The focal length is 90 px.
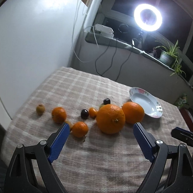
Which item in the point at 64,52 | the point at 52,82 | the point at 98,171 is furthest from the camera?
the point at 64,52

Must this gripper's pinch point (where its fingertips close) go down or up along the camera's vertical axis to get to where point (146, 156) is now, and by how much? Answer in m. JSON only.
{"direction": "down", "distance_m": 0.019}

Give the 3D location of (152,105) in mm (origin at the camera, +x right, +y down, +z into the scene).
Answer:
(258, 42, 361)

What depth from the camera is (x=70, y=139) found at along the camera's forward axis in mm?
185

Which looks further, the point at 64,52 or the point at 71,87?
the point at 64,52

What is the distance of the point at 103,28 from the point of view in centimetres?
52.1

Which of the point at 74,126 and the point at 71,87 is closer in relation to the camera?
the point at 74,126

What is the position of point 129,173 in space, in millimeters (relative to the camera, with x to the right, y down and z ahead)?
(72, 175, 142)

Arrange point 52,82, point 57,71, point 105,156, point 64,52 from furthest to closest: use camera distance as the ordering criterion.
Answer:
point 64,52 > point 57,71 > point 52,82 > point 105,156

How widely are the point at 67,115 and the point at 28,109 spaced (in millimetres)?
121

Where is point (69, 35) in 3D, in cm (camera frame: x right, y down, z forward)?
(-15.3, -34.0, 41.4)

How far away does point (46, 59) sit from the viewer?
303mm

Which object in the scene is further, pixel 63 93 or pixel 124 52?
pixel 124 52

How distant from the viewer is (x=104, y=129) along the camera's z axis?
204 mm

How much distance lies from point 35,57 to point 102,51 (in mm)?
483

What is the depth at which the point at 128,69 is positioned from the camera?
2.190ft

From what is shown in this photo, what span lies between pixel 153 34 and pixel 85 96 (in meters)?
1.46

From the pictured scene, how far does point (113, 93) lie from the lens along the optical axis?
0.37 m

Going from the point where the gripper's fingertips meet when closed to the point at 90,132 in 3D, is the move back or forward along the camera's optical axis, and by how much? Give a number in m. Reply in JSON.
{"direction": "forward", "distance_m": 0.082}

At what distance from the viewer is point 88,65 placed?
0.68 m

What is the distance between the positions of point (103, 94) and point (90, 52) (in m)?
0.43

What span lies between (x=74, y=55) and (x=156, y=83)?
0.75 m

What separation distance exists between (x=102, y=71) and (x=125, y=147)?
23.33 inches

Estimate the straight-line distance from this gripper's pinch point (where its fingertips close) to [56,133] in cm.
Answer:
6.8

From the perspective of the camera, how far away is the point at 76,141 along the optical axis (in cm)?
18.5

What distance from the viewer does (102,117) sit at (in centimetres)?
20.6

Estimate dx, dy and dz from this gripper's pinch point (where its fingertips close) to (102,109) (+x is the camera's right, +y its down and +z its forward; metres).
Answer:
(0.006, -0.006, 0.087)
